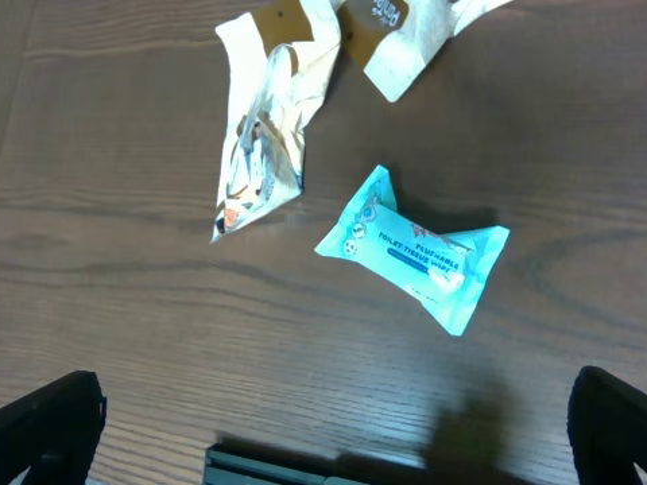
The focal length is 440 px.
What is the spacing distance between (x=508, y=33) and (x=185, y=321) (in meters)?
0.381

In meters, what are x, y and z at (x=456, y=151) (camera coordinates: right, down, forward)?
(0.109, -0.075, 0.365)

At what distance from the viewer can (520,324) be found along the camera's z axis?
0.330 meters

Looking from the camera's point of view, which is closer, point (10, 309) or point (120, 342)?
point (120, 342)

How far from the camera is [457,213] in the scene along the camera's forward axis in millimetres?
356

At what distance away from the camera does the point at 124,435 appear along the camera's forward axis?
40.4cm

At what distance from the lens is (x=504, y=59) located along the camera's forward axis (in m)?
0.368

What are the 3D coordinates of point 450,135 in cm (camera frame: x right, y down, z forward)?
(10.6, -9.0, 36.9)

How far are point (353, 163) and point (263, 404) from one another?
0.223m

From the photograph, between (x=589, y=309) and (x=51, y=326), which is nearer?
(x=589, y=309)

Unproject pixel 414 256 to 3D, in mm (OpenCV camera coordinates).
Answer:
(65, 10, 316)

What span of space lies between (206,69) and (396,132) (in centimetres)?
21.5

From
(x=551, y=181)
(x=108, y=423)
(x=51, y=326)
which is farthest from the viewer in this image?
(x=51, y=326)

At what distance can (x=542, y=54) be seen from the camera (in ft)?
1.181

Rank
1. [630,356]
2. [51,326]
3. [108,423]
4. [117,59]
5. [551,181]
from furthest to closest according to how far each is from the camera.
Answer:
[117,59] > [51,326] > [108,423] > [551,181] > [630,356]

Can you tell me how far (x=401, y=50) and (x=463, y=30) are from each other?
0.224 feet

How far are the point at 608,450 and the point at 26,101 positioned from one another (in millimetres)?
640

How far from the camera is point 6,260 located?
48.3cm

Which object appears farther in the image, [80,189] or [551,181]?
[80,189]

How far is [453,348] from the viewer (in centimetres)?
33.9

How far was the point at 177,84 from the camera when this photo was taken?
45.9 centimetres

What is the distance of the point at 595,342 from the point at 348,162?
0.235 metres

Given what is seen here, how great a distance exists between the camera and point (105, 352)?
42.5 centimetres
